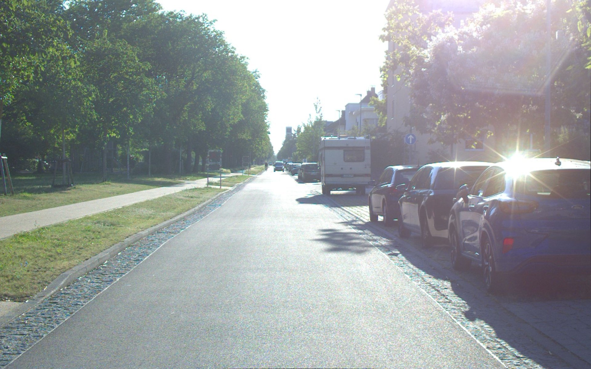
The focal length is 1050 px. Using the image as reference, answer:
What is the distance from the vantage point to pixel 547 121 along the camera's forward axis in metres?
29.7

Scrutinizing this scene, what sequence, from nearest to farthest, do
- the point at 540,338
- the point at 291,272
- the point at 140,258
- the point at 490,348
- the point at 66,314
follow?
the point at 490,348 → the point at 540,338 → the point at 66,314 → the point at 291,272 → the point at 140,258

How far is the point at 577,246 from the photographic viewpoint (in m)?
11.4

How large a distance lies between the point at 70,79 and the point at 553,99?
2168cm

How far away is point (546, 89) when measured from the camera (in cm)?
2932

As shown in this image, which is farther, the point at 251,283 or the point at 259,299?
the point at 251,283

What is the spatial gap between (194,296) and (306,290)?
1.43m

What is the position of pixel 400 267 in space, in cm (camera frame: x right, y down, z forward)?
(156, 125, 1541)

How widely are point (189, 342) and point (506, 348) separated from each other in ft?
8.88

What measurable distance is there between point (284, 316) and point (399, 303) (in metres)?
1.71

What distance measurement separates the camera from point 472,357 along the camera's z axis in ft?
27.8

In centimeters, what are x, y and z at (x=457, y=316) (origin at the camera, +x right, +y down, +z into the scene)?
(167, 137, 1076)

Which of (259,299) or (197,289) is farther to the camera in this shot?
(197,289)

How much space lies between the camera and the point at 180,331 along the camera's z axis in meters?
9.53

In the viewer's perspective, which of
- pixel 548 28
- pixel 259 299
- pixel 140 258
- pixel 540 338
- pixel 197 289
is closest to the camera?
pixel 540 338

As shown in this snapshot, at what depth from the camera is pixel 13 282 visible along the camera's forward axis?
12.6 metres

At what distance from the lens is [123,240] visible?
18333 millimetres

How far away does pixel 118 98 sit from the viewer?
169ft

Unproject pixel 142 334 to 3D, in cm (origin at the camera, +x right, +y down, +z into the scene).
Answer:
(-133, 134, 922)

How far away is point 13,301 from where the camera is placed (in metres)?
11.4

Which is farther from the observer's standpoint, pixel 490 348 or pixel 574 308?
pixel 574 308

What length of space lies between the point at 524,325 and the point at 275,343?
2.70m

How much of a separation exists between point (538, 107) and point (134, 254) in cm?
1586
